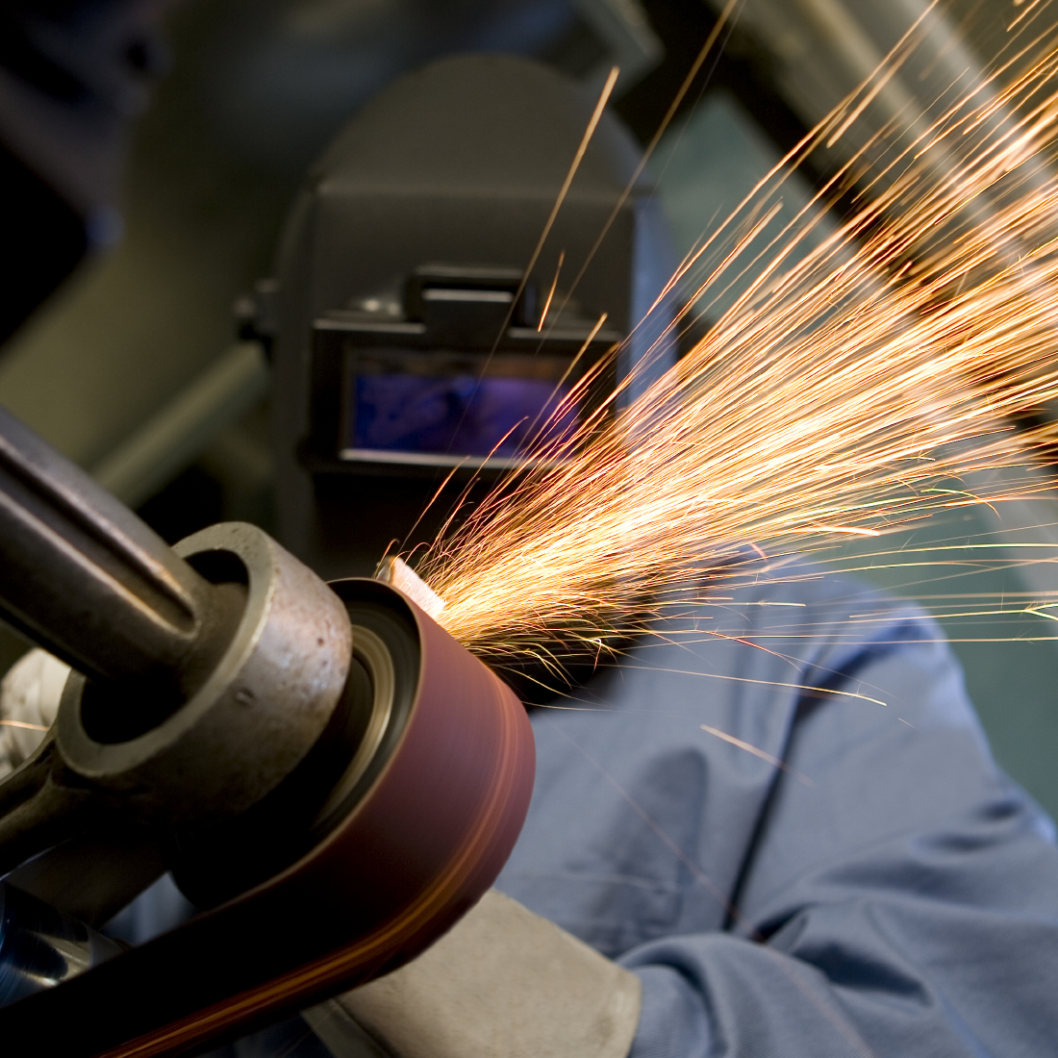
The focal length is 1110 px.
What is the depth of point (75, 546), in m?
0.312
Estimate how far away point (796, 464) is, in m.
0.673
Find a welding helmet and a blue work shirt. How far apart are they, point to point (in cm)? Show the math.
Welding helmet: pixel (448, 296), depth ~ 63.3 cm
Blue work shirt: pixel (743, 869), depth ~ 66.2 cm
Offset across the image ~ 37.9 cm
Depth offset = 66.2 - 63.3 = 2.9 cm
Total distance = sqrt(offset across the image**2 + depth offset**2) = sqrt(37.9**2 + 2.9**2) = 38.0 cm
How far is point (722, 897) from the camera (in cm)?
64.7
